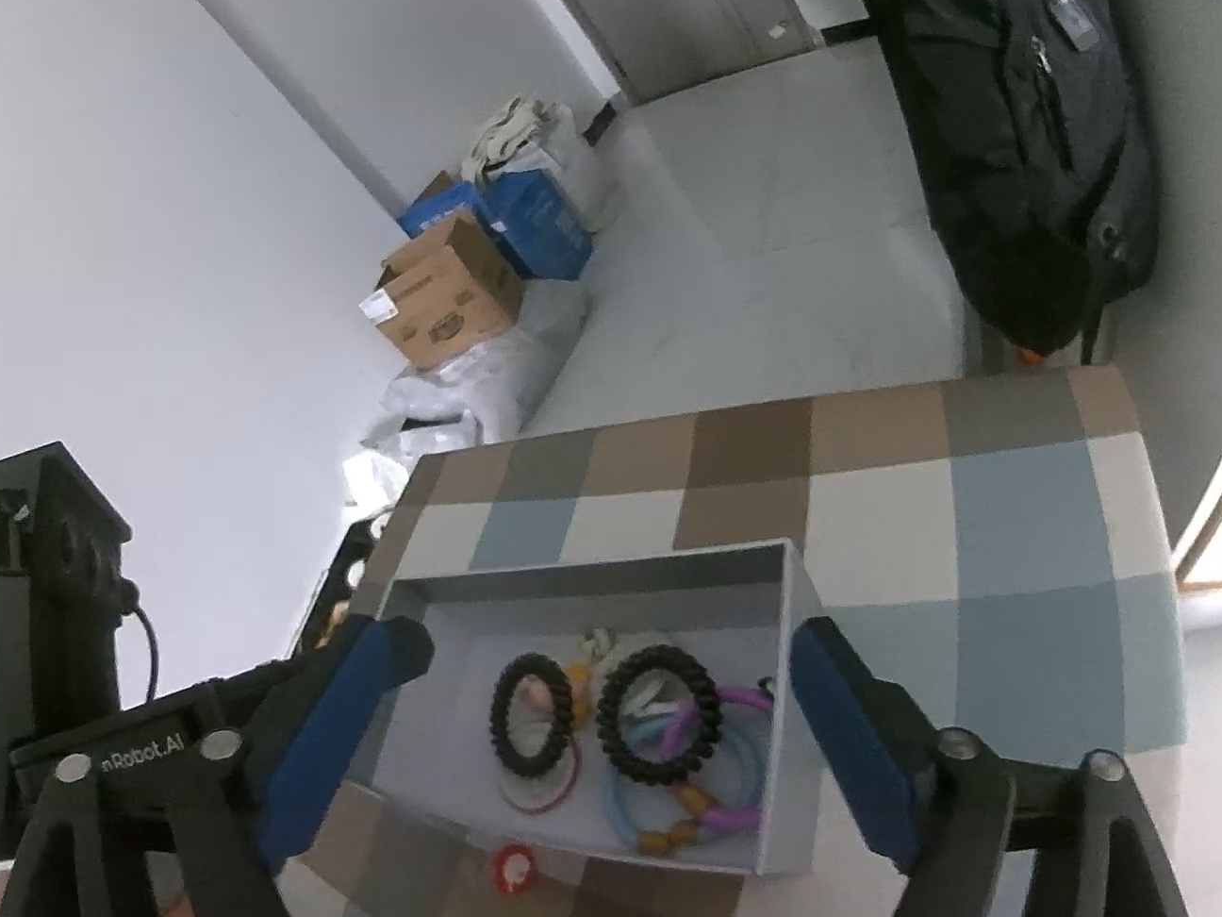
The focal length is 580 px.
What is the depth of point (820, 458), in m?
0.245
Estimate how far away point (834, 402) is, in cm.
25.9
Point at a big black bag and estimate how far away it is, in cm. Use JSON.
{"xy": [982, 43], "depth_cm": 19.3}
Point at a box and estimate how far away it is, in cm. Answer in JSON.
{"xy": [447, 291], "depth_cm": 107.8}
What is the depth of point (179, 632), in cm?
82.5
